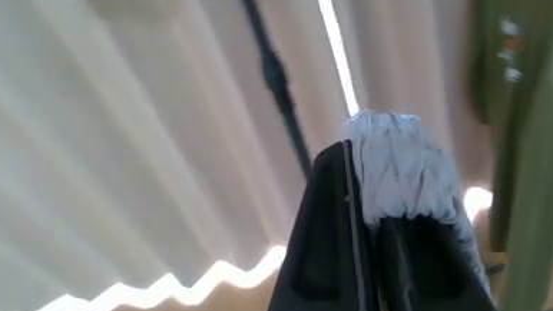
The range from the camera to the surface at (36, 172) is 103 cm.
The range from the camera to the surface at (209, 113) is 94 cm.
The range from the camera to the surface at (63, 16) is 79 cm.
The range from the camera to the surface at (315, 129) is 97 cm.
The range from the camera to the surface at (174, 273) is 130 cm.
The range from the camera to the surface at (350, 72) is 87 cm.
